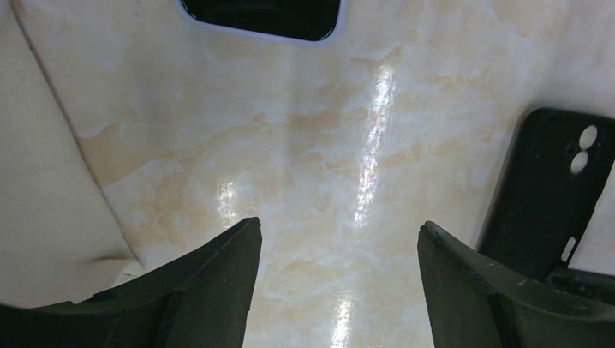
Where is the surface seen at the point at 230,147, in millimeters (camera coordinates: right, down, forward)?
(-40, -14, 199)

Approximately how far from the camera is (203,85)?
0.186 m

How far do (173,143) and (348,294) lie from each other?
0.479ft

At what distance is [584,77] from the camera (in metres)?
0.219

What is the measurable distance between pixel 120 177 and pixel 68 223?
32mm

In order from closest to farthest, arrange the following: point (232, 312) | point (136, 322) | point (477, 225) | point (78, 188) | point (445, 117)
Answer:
point (136, 322) → point (232, 312) → point (78, 188) → point (445, 117) → point (477, 225)

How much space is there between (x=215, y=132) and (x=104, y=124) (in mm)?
51

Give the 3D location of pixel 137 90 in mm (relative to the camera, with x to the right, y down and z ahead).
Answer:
(-80, -40, 182)

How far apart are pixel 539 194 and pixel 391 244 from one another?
0.352 ft

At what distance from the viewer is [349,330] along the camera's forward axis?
259mm

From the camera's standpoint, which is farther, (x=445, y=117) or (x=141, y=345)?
(x=445, y=117)

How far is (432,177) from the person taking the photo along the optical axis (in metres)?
0.226

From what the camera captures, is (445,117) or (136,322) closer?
(136,322)

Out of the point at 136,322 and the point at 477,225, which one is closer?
the point at 136,322

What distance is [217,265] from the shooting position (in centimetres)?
10.0

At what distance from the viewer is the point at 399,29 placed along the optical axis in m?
0.191

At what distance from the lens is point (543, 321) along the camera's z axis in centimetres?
5.4

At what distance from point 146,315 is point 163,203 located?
14.8cm

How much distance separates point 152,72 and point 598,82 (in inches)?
10.32

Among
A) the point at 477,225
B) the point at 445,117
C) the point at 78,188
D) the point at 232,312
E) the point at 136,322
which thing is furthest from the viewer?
the point at 477,225

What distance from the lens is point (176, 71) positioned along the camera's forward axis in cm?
18.2

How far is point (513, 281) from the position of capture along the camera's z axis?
0.270 ft

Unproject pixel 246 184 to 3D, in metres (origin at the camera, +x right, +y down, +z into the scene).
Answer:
(-0.034, 0.006, 0.208)
